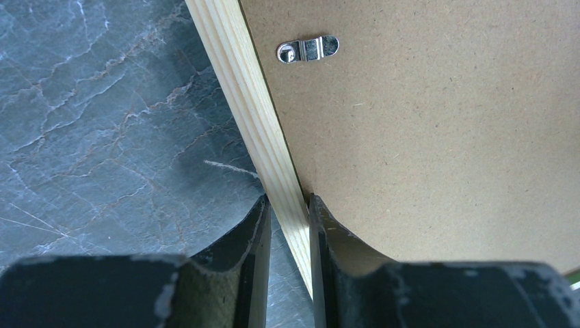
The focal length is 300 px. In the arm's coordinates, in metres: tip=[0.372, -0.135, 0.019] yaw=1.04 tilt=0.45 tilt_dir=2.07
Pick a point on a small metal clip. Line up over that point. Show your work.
Small metal clip: pixel (297, 50)
Going straight down, the gripper lands at: (290, 201)
Gap right in the picture: about 0.003 m
Gap up in the picture: about 0.071 m
Picture right, in the arm's axes = (cos(yaw), sin(yaw)) = (cos(1.04), sin(1.04)) = (0.506, 0.862)
Picture up, in the arm's axes = (-sin(yaw), cos(yaw)) = (-0.862, 0.506)
Move = gap right * picture right + gap up * picture up = 0.003 * (0.506, 0.862) + 0.071 * (-0.862, 0.506) = (-0.060, 0.039) m
Goal = tip + move = (0.372, -0.135) + (-0.060, 0.039) = (0.312, -0.096) m
Distance to move = sqrt((-0.060)^2 + 0.039^2) = 0.072 m
Already lined up (within 0.02 m)? 0.072 >= 0.02, so no
